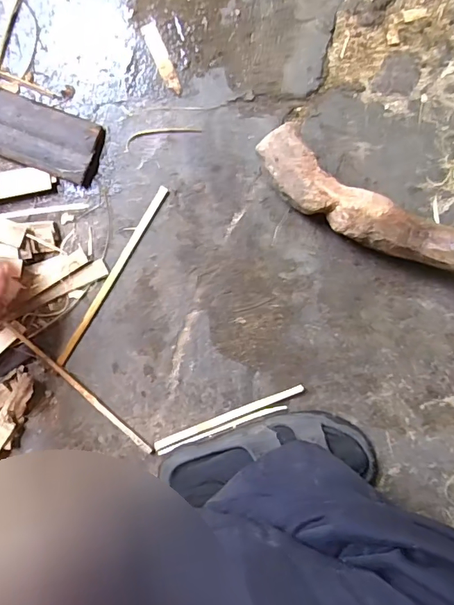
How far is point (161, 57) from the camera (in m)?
0.528
